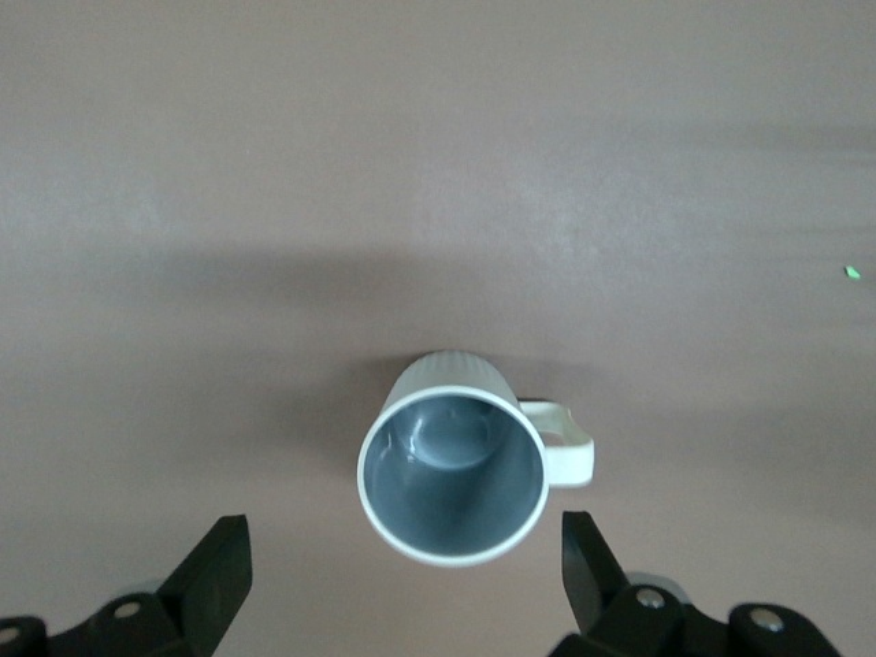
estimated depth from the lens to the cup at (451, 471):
32.0 cm
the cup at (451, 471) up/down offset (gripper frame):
4.3 cm down
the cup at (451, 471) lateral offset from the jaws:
1.8 cm to the right
